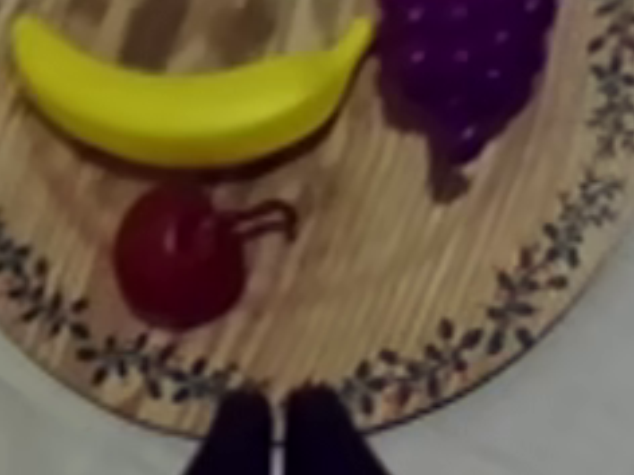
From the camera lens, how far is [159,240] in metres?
0.401

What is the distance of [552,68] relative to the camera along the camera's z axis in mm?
410

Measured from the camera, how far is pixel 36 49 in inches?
16.91

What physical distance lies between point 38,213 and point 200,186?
0.243 feet

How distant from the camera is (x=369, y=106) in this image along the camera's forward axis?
42.4cm

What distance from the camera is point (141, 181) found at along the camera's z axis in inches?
17.24

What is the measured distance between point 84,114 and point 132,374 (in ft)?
0.355

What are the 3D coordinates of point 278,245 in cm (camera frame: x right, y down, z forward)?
(-1.6, 0.3, 42.0)

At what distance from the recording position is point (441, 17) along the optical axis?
381 mm

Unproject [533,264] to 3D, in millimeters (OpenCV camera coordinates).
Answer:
(84, 11, 397)

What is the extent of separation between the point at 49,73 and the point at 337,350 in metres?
0.165

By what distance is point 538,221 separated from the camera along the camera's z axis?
400mm

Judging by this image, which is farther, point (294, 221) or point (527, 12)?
point (294, 221)

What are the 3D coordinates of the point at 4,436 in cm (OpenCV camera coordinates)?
(-13.5, 8.8, 43.3)

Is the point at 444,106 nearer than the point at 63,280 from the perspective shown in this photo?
Yes

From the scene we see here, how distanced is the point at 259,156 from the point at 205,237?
0.129 ft

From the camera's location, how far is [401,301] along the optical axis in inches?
16.03

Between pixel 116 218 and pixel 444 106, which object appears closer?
pixel 444 106

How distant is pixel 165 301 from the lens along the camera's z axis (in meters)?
0.407

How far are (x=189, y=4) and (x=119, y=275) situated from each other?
0.127 m

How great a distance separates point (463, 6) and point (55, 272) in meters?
0.202
